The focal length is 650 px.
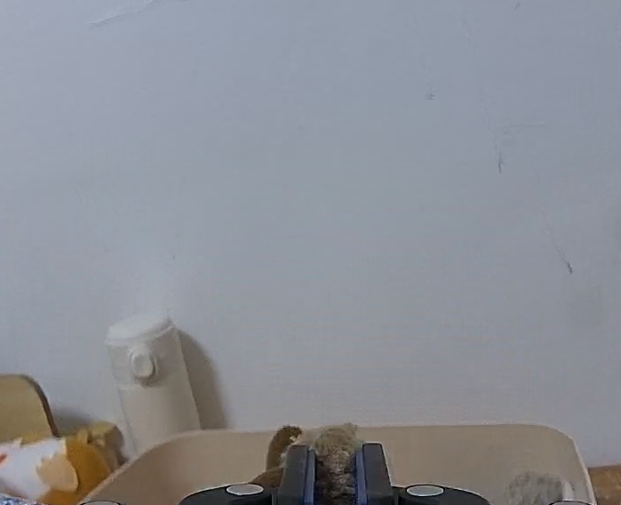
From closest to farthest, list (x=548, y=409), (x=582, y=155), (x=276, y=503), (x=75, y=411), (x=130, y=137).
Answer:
1. (x=276, y=503)
2. (x=582, y=155)
3. (x=548, y=409)
4. (x=130, y=137)
5. (x=75, y=411)

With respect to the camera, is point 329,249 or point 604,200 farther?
point 329,249

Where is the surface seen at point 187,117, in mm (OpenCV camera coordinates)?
(-105, -115, 551)

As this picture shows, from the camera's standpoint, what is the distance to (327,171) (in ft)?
1.74

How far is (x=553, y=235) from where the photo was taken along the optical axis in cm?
49.6

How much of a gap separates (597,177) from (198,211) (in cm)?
32.9

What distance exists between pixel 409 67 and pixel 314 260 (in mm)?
174

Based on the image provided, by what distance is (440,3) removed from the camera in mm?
480

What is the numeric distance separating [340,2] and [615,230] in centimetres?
27.9

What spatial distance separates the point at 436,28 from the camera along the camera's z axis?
1.592 ft

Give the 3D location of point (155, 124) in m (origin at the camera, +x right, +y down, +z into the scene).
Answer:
(-0.135, -0.112, 0.560)

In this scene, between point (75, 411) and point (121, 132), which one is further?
point (75, 411)

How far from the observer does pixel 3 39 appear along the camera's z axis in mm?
581

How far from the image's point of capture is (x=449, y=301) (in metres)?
0.53

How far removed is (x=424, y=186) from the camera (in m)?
0.51

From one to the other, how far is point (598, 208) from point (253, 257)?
286 mm

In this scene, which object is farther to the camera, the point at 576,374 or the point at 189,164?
the point at 189,164

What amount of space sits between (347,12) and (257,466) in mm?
349

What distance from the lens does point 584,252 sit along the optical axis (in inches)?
19.38

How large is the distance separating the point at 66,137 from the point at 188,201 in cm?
13.9

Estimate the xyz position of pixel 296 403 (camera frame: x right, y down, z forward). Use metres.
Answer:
(-0.013, 0.134, 0.583)

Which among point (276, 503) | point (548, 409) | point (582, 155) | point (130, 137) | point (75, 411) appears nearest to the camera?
point (276, 503)

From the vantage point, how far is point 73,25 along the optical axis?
1.835ft
